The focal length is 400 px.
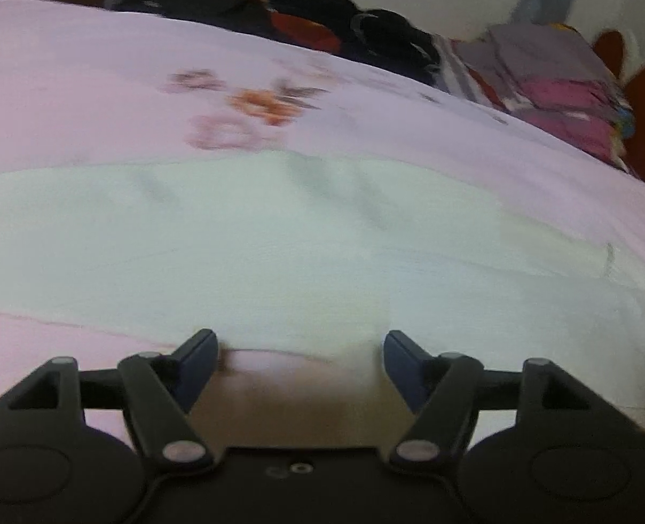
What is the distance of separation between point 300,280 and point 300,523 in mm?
171

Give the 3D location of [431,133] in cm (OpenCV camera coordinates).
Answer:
(10.4, -12.0, 35.1)

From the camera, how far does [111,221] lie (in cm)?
20.3

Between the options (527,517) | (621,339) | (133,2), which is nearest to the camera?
(527,517)

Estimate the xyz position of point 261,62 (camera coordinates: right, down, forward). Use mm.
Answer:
(-59, -195, 352)

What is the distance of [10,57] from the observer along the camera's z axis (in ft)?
0.87

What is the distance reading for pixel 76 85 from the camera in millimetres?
263

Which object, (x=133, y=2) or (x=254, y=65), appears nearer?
(x=254, y=65)

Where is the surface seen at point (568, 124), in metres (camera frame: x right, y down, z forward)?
(0.844, -0.454, 1.104)

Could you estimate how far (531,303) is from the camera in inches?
9.88

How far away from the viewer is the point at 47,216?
19.1 centimetres

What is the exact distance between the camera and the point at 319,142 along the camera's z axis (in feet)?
0.96

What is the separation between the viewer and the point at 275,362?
7.23 inches

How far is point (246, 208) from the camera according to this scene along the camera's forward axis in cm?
23.6

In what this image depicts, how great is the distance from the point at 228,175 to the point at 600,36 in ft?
6.83

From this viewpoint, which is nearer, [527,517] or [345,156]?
[527,517]

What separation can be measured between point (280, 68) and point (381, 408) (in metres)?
0.32

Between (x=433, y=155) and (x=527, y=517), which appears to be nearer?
(x=527, y=517)

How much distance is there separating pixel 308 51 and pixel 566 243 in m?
0.34

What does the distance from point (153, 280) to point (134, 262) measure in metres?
0.02

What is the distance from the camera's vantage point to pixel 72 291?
0.17 meters

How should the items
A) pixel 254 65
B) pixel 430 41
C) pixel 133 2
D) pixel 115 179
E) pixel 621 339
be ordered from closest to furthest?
pixel 115 179, pixel 621 339, pixel 254 65, pixel 133 2, pixel 430 41

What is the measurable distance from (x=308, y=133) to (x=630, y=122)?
1514mm
